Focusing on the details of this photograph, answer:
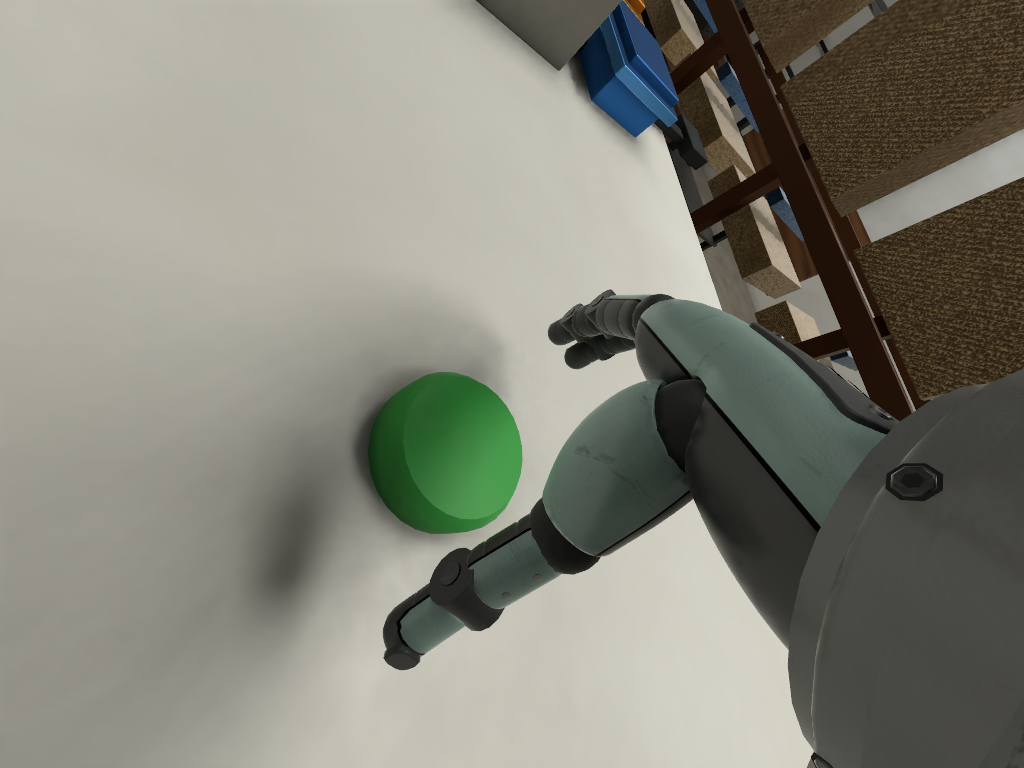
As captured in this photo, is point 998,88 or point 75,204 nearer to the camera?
point 75,204

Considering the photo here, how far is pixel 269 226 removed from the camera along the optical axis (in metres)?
0.156

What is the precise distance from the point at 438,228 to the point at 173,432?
0.148m

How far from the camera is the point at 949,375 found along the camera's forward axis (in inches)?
32.93

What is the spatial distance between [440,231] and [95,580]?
184mm

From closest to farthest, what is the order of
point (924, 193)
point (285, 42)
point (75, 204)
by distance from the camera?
point (75, 204) < point (285, 42) < point (924, 193)

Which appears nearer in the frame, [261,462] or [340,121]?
[261,462]

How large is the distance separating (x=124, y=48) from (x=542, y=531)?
209mm

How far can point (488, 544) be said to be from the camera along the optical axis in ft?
0.325

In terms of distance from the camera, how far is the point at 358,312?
17.0cm

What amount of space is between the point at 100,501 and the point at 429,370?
0.110 meters

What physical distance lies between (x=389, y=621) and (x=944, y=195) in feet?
14.245

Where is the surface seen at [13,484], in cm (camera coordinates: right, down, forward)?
(-11.6, 2.3, 9.6)

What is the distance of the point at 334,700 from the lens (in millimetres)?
124

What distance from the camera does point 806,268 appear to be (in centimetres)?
203.2

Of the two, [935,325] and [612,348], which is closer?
[612,348]

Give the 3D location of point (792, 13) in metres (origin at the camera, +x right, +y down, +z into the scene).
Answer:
(0.731, -0.966, 1.079)

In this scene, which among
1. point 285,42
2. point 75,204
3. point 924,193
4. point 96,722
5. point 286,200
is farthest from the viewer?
point 924,193

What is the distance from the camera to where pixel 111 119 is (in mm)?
132

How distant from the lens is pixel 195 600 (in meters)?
0.110

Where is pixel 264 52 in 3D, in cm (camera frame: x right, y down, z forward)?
(-10.7, -14.3, 17.9)

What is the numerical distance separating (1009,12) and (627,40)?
1.030 metres

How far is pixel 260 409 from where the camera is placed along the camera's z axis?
13.5 centimetres
